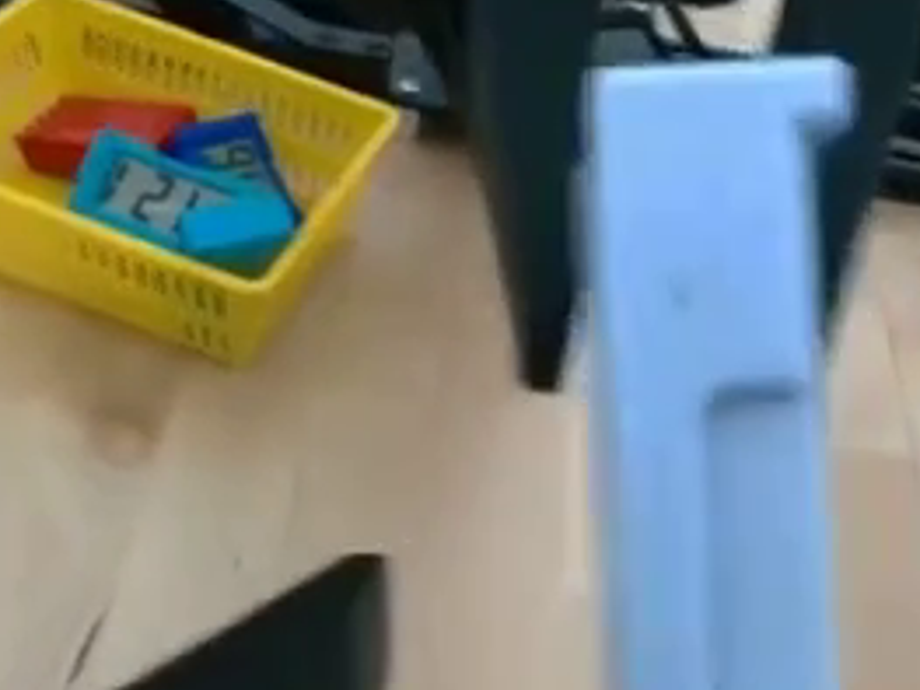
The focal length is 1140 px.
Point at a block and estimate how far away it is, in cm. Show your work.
Location: (715, 418)
Edge pixels: (603, 562), (830, 551)
Span in pixels = √((830 − 603)² + (562 − 551)²) = 227 px
True span ≈ 1.5 cm
Depth = focal length × true span ÷ span in pixels = 1140 × 1.5 ÷ 227 = 7.5 cm
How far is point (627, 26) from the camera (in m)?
0.511
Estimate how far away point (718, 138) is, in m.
0.076
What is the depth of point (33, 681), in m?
0.324
